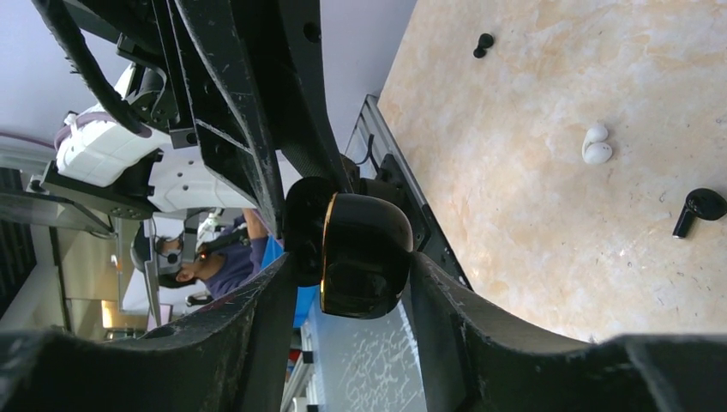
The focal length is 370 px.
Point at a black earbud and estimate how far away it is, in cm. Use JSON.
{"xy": [705, 205], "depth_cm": 19.9}
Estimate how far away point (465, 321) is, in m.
0.08
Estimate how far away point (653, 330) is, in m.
0.22
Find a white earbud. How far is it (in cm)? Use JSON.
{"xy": [597, 152], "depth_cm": 26.0}
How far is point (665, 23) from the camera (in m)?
0.24
